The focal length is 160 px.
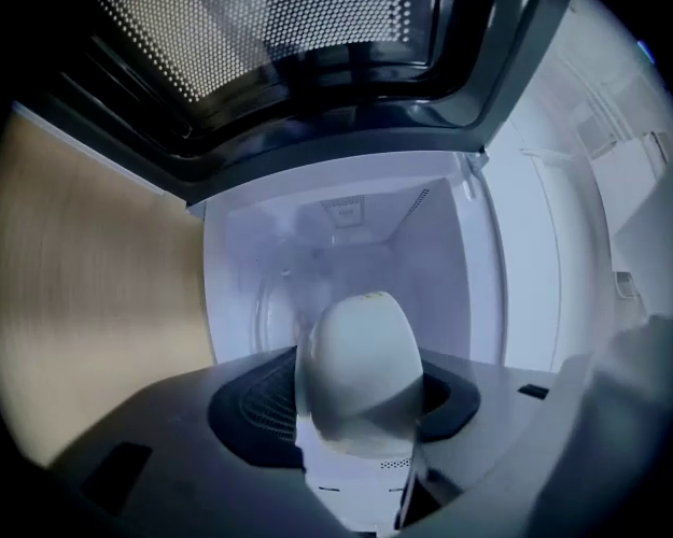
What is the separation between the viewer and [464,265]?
0.310ft

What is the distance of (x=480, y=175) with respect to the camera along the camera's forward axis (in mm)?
81

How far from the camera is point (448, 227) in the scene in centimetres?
10.8

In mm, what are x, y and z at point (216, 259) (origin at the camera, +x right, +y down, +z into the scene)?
(-93, -7, 111)

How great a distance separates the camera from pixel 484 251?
84 mm

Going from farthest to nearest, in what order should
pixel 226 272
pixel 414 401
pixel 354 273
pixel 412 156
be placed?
pixel 354 273, pixel 226 272, pixel 412 156, pixel 414 401

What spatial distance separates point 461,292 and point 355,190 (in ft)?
0.360

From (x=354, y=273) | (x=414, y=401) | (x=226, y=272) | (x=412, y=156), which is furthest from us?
(x=354, y=273)

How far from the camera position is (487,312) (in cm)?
8.2

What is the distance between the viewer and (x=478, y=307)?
88 mm

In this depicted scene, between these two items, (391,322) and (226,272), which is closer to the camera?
(391,322)

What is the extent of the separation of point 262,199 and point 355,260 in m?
0.272

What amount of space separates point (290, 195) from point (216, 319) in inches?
4.35

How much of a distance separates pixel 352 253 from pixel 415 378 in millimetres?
316

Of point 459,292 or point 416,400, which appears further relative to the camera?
point 459,292

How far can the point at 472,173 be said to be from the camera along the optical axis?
8.1 cm

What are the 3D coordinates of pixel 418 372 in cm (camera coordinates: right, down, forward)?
(3.6, 4.6, 6.0)

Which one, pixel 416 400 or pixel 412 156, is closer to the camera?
pixel 416 400

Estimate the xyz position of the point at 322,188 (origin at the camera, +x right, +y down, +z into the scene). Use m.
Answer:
(-0.010, -0.057, 0.109)

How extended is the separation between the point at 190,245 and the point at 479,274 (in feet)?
0.698

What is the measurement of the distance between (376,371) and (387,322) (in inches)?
0.88

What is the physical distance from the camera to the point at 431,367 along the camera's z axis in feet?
0.200

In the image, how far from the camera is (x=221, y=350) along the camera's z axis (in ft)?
0.351
